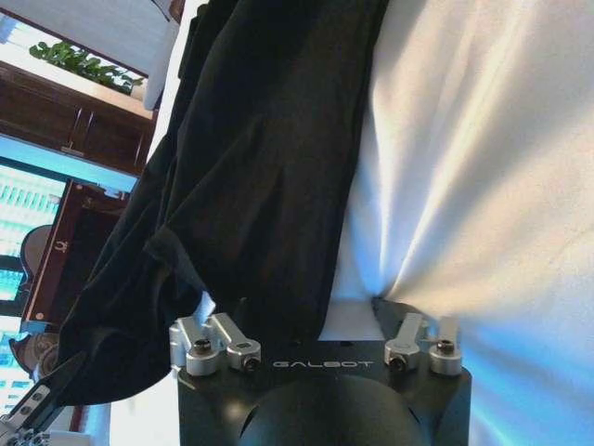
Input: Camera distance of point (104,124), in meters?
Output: 4.334 meters
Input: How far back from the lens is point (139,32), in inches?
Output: 147.3 inches
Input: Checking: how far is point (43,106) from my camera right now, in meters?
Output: 4.001 meters
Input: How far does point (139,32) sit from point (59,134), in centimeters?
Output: 142.9 centimeters
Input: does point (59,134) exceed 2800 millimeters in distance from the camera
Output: Yes
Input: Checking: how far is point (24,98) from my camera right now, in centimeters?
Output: 391.9 centimeters
